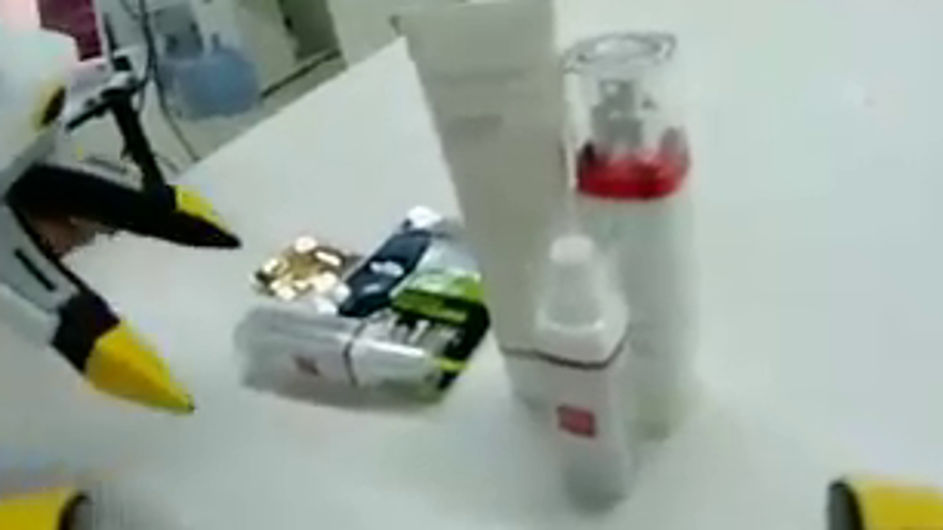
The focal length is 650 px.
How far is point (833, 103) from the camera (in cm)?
49.6
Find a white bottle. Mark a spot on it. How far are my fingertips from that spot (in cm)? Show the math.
Where the fingertips would meet: at (513, 470), depth ~ 12.8 cm
White bottle: at (583, 318), depth ~ 19.8 cm
Ahead = object depth - fingertip depth = 19.8 - 12.8 = 7.0 cm
Right of the fingertips ~ 2.8 cm
Down from the fingertips ~ -2.0 cm
Distance = sqrt(ahead**2 + right**2 + down**2) = sqrt(7.0**2 + 2.8**2 + (-2.0)**2) = 7.8 cm
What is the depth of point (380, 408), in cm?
31.9
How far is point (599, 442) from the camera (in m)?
0.22
